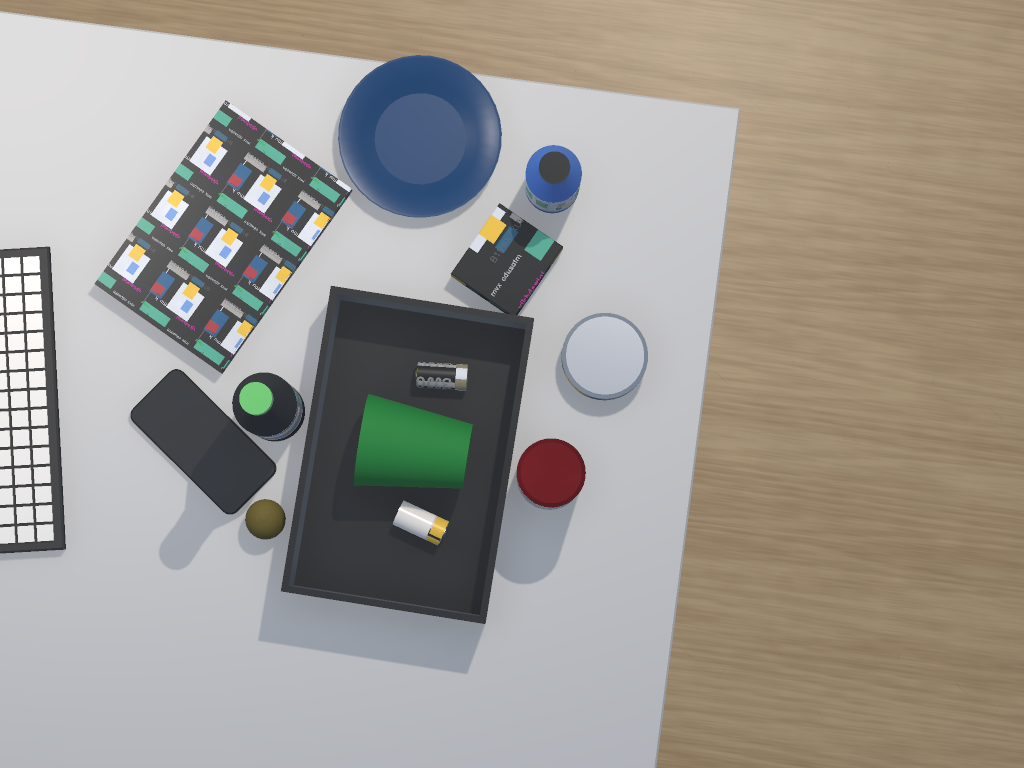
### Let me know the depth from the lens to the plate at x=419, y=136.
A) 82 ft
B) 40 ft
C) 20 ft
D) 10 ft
D

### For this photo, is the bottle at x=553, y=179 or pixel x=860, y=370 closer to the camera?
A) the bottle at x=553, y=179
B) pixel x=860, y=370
A

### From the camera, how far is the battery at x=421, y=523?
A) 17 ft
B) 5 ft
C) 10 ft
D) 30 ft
C

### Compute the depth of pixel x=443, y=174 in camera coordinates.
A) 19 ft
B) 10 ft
B

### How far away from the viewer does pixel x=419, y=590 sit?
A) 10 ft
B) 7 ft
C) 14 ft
A

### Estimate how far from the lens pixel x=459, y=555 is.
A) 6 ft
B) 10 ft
B

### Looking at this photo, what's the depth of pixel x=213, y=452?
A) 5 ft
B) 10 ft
B

